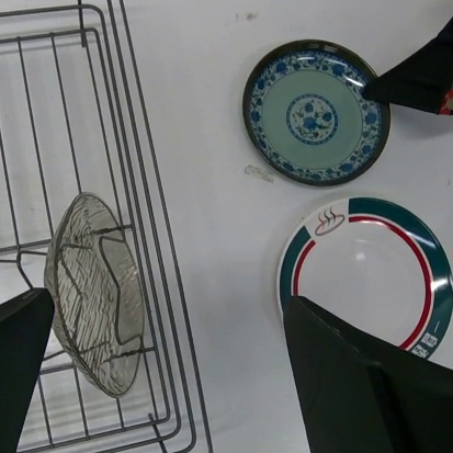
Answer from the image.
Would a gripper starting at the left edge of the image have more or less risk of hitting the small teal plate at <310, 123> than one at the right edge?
less
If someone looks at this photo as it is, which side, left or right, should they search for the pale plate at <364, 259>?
right
